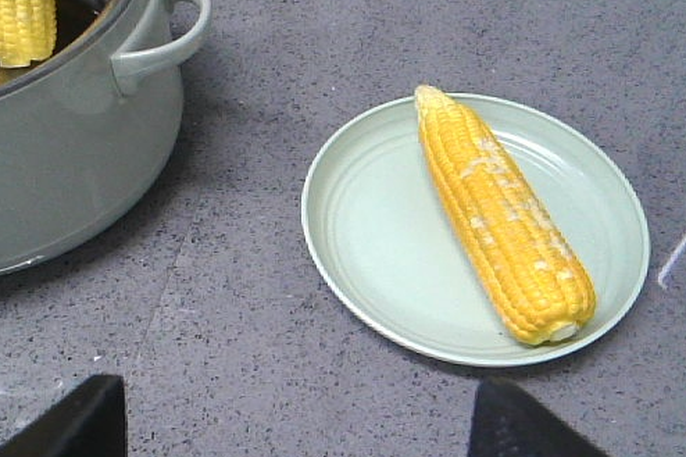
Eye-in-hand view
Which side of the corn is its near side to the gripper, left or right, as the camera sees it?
left
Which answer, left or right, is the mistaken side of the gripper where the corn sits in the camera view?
left
